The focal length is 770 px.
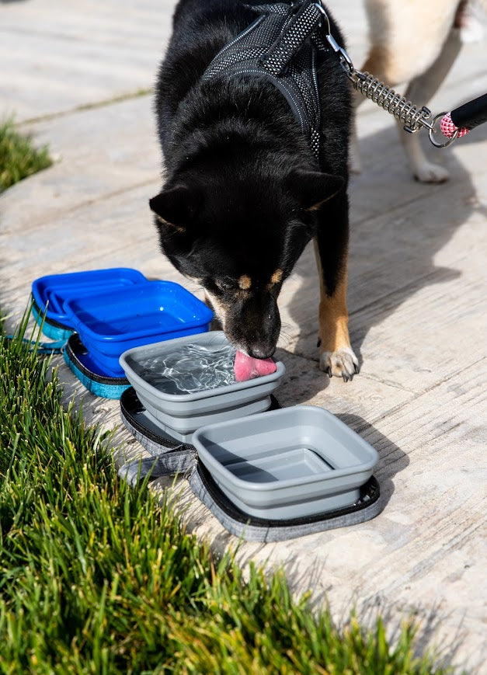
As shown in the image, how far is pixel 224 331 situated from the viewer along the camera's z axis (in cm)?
262

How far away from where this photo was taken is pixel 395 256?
3893mm

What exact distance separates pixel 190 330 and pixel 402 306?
41.9 inches

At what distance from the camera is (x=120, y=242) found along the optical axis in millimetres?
4094

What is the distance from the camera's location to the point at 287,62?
109 inches

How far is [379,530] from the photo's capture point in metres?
2.10

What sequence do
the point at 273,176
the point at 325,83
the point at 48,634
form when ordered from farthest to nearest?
1. the point at 325,83
2. the point at 273,176
3. the point at 48,634

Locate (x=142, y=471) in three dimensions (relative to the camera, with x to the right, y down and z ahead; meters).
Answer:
(-0.30, 0.39, 2.27)

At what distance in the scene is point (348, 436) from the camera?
87.0 inches

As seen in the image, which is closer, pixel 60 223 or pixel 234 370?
pixel 234 370

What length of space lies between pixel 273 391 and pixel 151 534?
31.8 inches

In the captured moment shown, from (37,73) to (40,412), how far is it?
5802mm

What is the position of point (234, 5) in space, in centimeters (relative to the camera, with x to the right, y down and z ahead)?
(-4, -137, 320)

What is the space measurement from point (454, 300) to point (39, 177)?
9.65ft

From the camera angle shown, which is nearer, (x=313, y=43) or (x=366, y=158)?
(x=313, y=43)

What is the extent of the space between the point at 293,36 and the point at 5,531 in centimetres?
197

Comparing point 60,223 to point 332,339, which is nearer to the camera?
point 332,339

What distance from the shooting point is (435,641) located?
5.58 feet

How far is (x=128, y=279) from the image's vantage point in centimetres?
337

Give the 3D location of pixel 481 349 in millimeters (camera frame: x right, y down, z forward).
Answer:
(923, 48, 3008)

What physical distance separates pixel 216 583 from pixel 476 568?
26.0 inches

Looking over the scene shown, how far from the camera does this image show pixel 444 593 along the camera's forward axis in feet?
6.14

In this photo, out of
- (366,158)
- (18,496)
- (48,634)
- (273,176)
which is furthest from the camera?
(366,158)
